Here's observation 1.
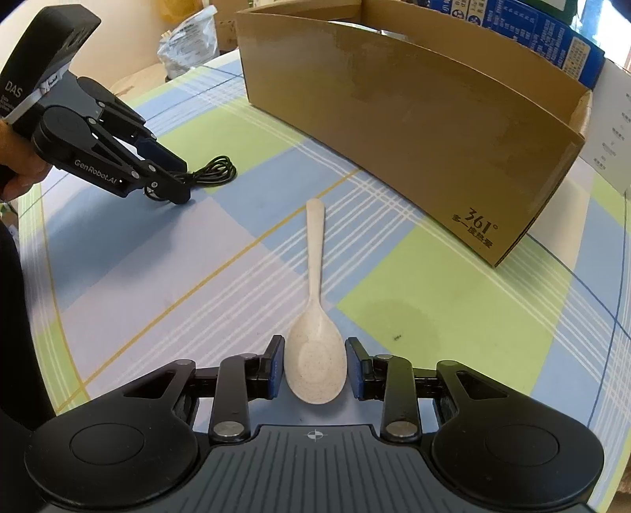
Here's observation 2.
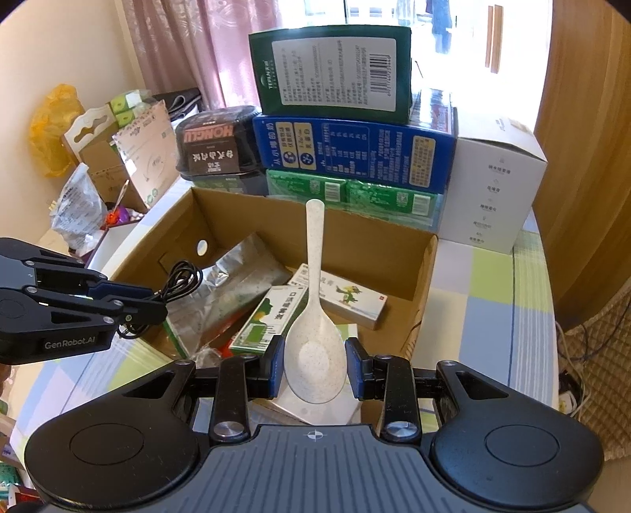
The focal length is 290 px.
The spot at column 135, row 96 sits 958 millimetres from the camera.
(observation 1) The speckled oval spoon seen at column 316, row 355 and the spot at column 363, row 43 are 188 millimetres apart.
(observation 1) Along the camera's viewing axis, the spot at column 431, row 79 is 134 millimetres out.
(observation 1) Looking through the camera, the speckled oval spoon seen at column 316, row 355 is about 130 millimetres away.
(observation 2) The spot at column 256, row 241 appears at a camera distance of 362 millimetres.
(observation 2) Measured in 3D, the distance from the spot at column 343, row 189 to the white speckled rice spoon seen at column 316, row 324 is 298 millimetres.
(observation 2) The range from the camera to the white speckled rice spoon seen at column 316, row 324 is 141 millimetres.
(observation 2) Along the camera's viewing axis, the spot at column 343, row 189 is 401 millimetres out.
